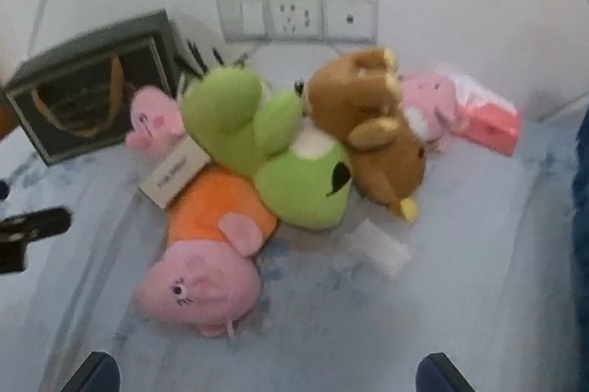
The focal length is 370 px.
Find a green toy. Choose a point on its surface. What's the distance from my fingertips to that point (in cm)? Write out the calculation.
Where the fingertips would meet: pixel (271, 348), depth ≈ 12.9 cm
Green toy: pixel (276, 152), depth ≈ 34.7 cm
Forward = object depth - fingertip depth = 34.7 - 12.9 = 21.8 cm
Right of the fingertips ≈ 0.7 cm
Down from the fingertips ≈ -12.7 cm
Distance = sqrt(forward^2 + right^2 + down^2) = sqrt(21.8^2 + 0.7^2 + (-12.7)^2) = 25.2 cm
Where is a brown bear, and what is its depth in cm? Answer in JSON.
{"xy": [377, 123], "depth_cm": 31.3}
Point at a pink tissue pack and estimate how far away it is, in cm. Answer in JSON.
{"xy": [484, 117], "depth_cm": 44.8}
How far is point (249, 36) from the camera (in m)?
0.539
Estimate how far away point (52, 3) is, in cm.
51.5
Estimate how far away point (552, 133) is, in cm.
48.6
